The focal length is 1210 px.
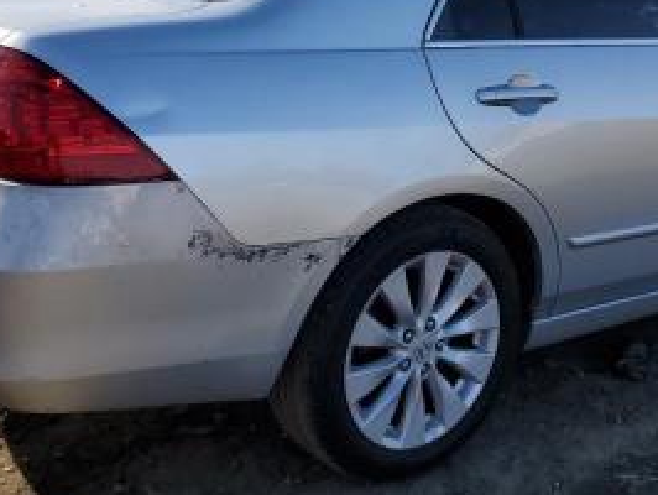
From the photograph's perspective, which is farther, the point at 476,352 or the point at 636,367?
the point at 636,367

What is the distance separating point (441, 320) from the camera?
317cm

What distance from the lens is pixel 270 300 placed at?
2790 millimetres

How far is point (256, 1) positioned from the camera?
281cm

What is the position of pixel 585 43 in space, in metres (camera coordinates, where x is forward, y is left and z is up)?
(3.34, -0.72, 0.57)

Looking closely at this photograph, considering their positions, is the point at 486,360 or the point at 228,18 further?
the point at 486,360

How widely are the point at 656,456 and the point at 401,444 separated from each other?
2.59 feet

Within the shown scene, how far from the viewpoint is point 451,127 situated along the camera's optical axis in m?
2.98

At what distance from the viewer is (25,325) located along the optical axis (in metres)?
2.55

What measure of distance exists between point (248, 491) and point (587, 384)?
4.11ft

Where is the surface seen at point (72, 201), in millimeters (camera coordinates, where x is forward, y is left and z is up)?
(2510, 522, 96)

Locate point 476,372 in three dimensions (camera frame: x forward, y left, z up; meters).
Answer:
(3.31, -0.40, -0.34)

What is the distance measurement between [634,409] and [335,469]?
1077mm

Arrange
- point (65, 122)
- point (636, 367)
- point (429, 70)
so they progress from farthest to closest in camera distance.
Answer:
point (636, 367), point (429, 70), point (65, 122)

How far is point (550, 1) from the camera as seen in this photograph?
3.32 m

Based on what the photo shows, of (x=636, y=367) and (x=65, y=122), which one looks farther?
(x=636, y=367)

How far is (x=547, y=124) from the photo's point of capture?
3183mm

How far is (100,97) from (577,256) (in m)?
1.51

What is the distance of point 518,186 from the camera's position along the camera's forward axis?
10.3 ft

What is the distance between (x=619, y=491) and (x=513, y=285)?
0.62 meters

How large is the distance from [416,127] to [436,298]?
0.49 meters

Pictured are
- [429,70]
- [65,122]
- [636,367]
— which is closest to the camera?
[65,122]

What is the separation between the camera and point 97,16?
2.71m
